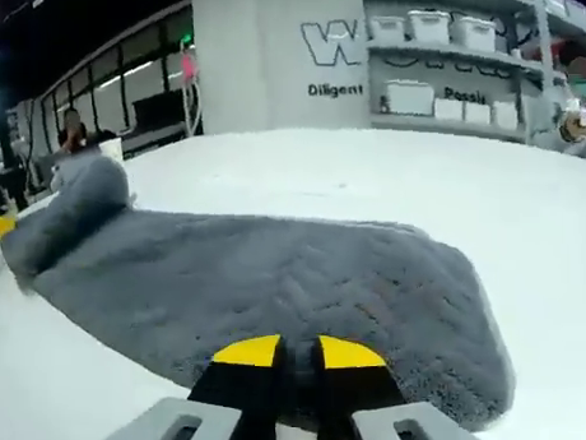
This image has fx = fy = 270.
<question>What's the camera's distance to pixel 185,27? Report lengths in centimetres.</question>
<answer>265.9</answer>
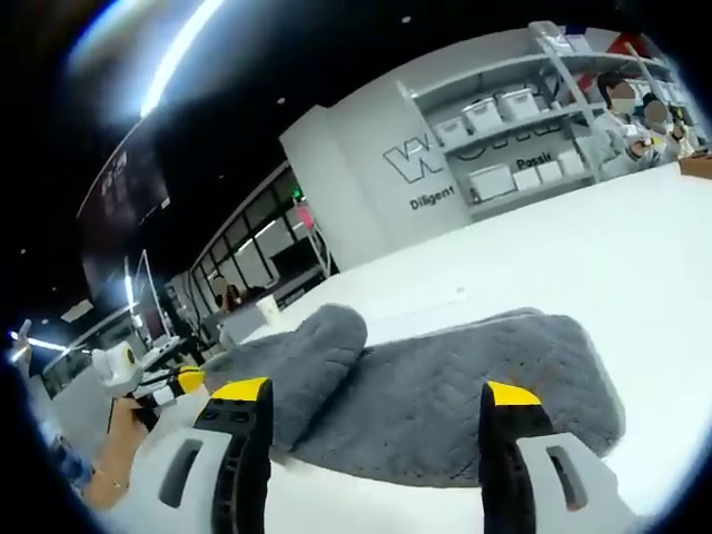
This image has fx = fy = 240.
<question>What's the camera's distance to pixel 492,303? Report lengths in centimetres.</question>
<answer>27.6</answer>
